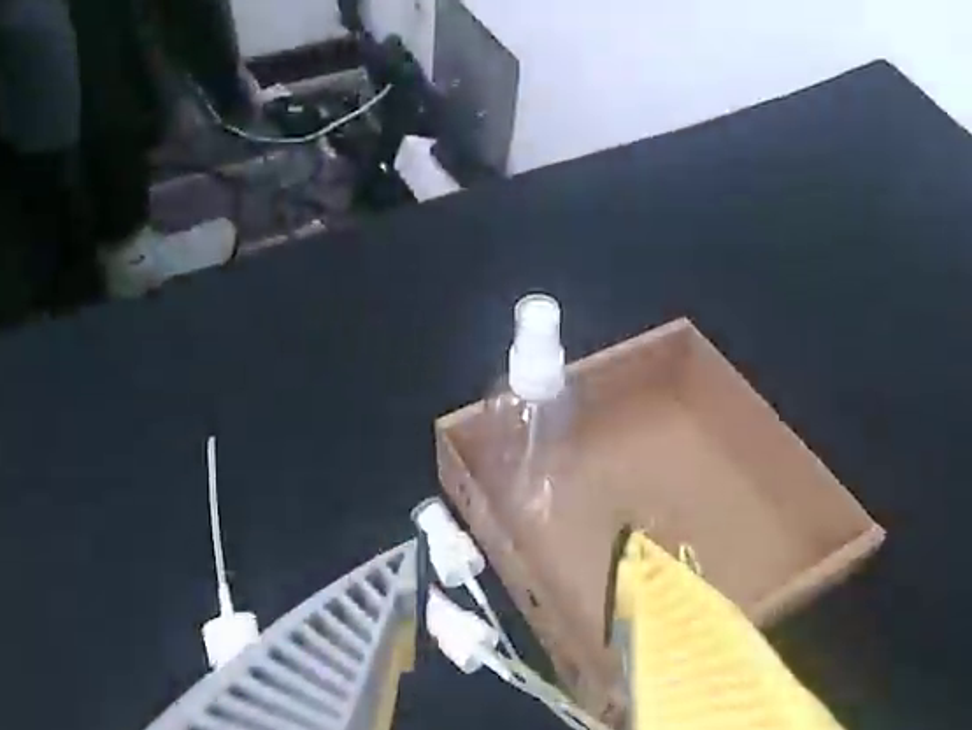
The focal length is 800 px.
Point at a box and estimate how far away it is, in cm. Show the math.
Location: (685, 457)
Edge pixels: (503, 584), (776, 415)
Span in the image = sqrt((776 - 503)**2 + (584 - 415)**2) = 321 px
True span ~ 16.7 cm
Distance = focal length * true span / span in the image = 800 * 16.7 / 321 = 41.6 cm
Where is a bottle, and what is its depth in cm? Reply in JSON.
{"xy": [528, 411], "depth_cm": 36.9}
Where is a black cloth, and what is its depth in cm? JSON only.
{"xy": [879, 271], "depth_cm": 54.4}
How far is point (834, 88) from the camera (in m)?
0.66
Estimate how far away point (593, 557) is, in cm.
41.4
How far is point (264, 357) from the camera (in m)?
0.47
